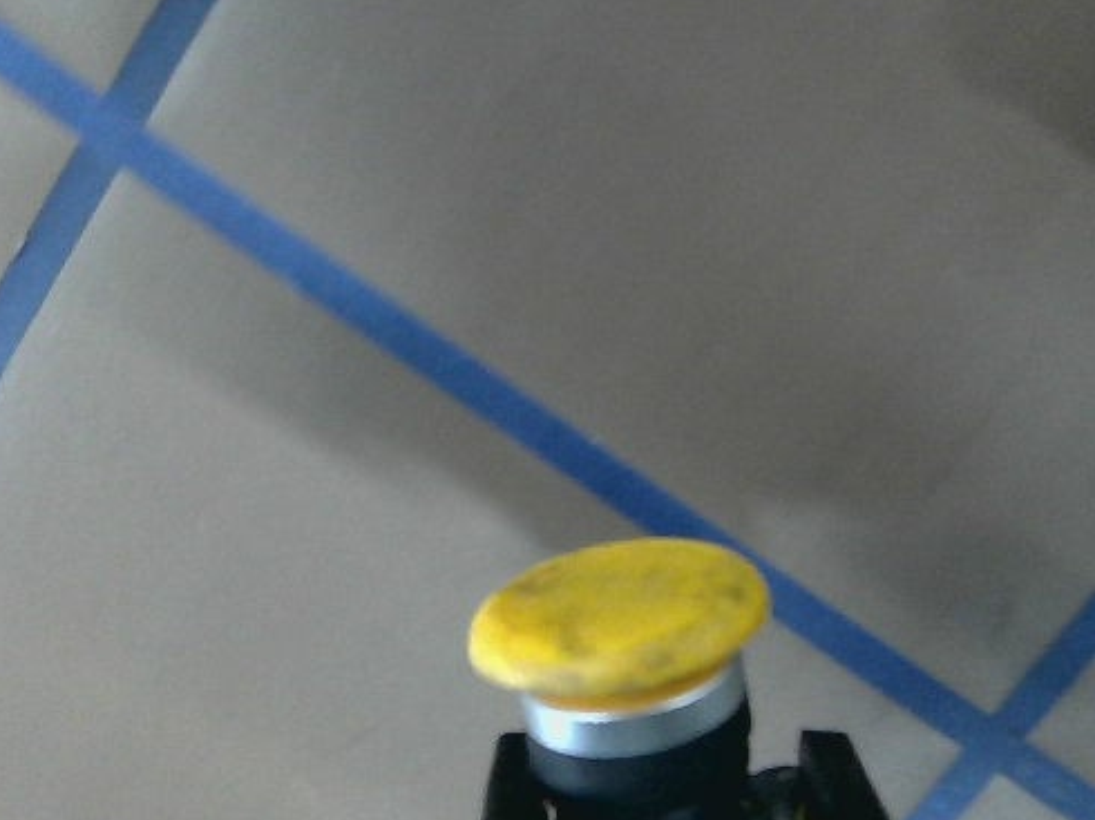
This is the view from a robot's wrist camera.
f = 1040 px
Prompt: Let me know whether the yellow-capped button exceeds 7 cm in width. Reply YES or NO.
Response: NO

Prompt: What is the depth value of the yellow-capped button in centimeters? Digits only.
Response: 14.4

